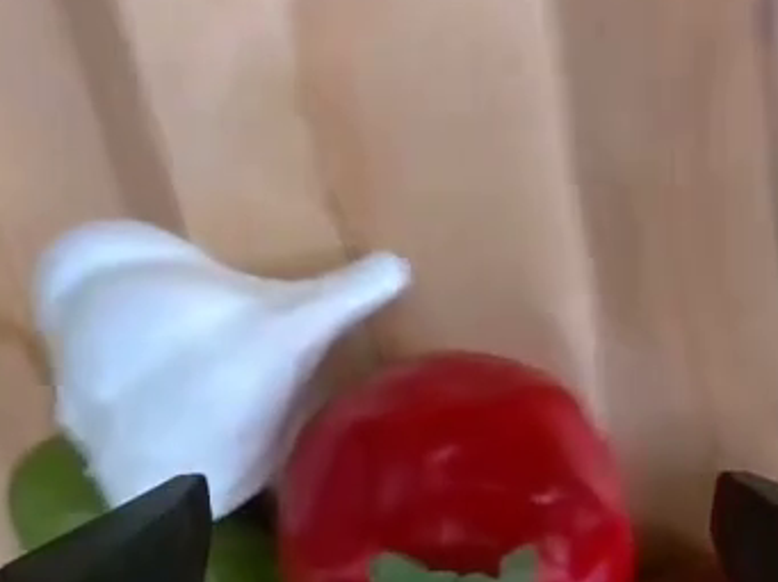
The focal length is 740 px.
Given the wrist camera frame, should the end effector be moved up or down to point directly at the small red tomato at x=455, y=537? Answer in a sentence. -> In image space, the end effector points at the small red tomato at x=455, y=537 after moving down.
Give me the depth of the small red tomato at x=455, y=537. Answer in inches. Answer in a sentence. -> The small red tomato at x=455, y=537 sits 4.9 inches from the camera.
How far laterally do the gripper fingers have to travel to be aligned with the small red tomato at x=455, y=537? Answer in inches. Answer in a sentence. -> The side-to-side move that centers the gripper on the small red tomato at x=455, y=537 is 0.1 inches left.
